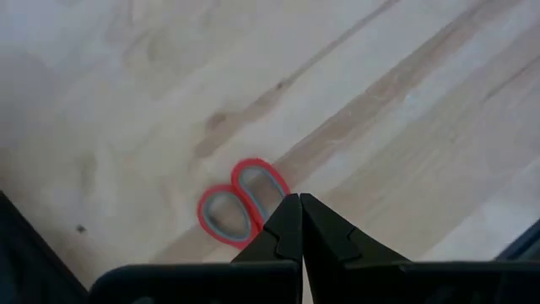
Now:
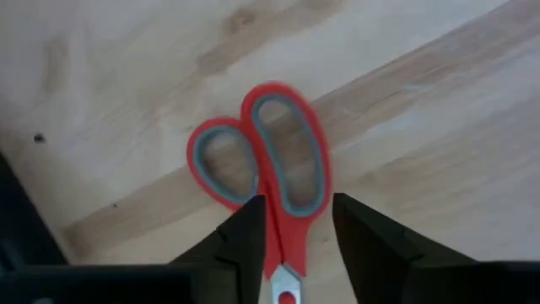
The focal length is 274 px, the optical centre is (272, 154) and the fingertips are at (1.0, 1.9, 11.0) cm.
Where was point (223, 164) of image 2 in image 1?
[223, 216]
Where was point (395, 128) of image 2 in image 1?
[327, 169]
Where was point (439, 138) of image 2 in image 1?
[356, 169]
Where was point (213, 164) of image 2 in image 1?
[216, 218]
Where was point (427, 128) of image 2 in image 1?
[347, 165]
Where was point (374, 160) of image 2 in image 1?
[320, 189]
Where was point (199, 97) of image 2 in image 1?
[198, 174]
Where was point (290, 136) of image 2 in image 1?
[264, 188]
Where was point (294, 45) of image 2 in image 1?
[255, 129]
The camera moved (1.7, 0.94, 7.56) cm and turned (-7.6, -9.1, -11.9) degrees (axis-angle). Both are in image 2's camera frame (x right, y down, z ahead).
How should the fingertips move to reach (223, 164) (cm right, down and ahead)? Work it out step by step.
Same point in image 1: (223, 216)
Lens distortion: small
With the camera's turn undone = (223, 216) rotated by (7.6, 9.1, 11.9) degrees = (260, 172)
Shift in x = 260 - 223 = 37 px
Pixels from centre = 260 - 272 = -12 px
Depth = (focal length · move right - pixels from centre · move ahead) / shift = (274 · 1.7 - (-12) · 7.56) / 37 = (465.8 - (-90.72)) / 37 = 556.52 / 37 = 15.0 cm
Right of the camera = (x - centre x) · depth / focal length = (223 - 272) · 15.0 / 274 = -2.7 cm
Down from the camera = (y - centre y) · depth / focal length = (164 - 154) · 15.0 / 274 = 0.5 cm
Offset = (right, down, depth) - fingertips = (-2.7, 0.5, 15.0) - (1.0, 1.9, 11.0) = (-3.7, -1.4, 4.0) cm
Between the fingers? no
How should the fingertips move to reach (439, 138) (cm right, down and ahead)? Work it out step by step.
Same point in image 1: (356, 169)
Lens distortion: small
With the camera's turn undone = (356, 169) rotated by (7.6, 9.1, 11.9) degrees = (404, 155)
Shift in x = 404 - 439 = -35 px
Pixels from centre = 404 - 272 = 132 px
Depth = (focal length · move right - pixels from centre · move ahead) / shift = (274 · 1.7 - 132 · 7.56) / (-35) = (465.8 - 997.92) / (-35) = -532.12 / (-35) = 15.2 cm
Right of the camera = (x - centre x) · depth / focal length = (439 - 272) · 15.2 / 274 = 9.3 cm
Down from the camera = (y - centre y) · depth / focal length = (138 - 154) · 15.2 / 274 = -0.9 cm
Offset = (right, down, depth) - fingertips = (9.3, -0.9, 15.2) - (1.0, 1.9, 11.0) = (8.3, -2.8, 4.2) cm
Between the fingers? no
